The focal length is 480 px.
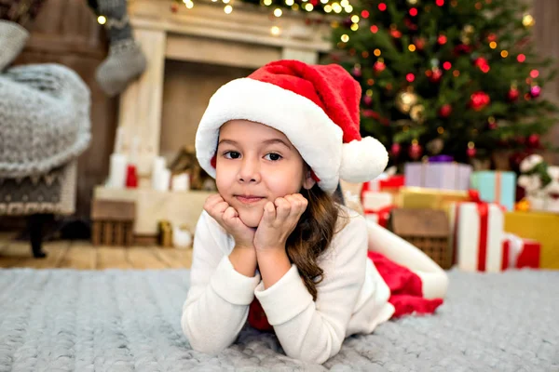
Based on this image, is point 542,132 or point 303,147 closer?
point 303,147

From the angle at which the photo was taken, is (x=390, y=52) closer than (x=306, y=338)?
No

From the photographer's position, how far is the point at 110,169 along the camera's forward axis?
256 cm

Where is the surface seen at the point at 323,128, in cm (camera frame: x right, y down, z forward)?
(6, -8, 68)

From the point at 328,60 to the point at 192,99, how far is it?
867mm

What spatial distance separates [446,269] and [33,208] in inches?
59.9

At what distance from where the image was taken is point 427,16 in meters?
2.35

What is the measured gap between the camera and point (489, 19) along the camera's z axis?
7.92 ft

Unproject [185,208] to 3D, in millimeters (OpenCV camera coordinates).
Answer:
(-481, 117, 2439)

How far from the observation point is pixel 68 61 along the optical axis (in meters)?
2.52

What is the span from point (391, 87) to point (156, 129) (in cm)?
125

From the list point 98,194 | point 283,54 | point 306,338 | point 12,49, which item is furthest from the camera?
point 283,54

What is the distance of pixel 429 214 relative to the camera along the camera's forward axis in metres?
1.86

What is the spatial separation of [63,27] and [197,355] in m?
2.36

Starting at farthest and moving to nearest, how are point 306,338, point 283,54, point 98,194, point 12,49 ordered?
point 283,54
point 98,194
point 12,49
point 306,338

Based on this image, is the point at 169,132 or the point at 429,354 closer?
the point at 429,354

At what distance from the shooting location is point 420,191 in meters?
1.99

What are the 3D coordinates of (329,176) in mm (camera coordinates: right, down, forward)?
(75, -15, 718)

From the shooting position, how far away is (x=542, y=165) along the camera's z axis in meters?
2.20

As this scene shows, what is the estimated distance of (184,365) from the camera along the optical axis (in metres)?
0.65

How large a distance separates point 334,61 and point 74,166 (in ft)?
4.91

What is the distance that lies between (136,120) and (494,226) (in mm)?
1810

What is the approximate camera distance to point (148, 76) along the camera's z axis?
2533mm
